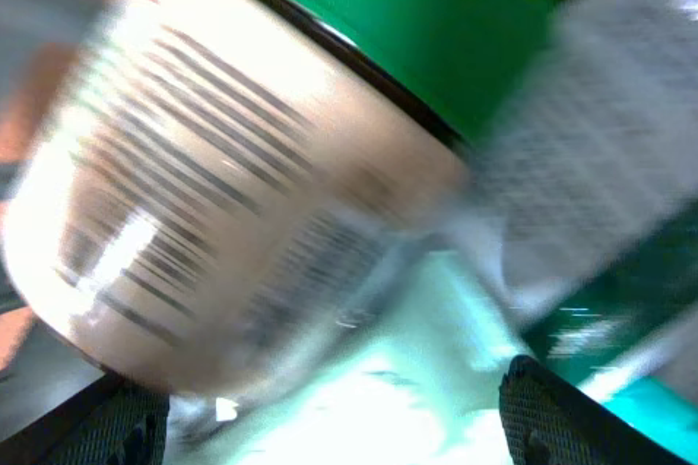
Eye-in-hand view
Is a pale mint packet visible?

Yes.

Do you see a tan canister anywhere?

Yes.

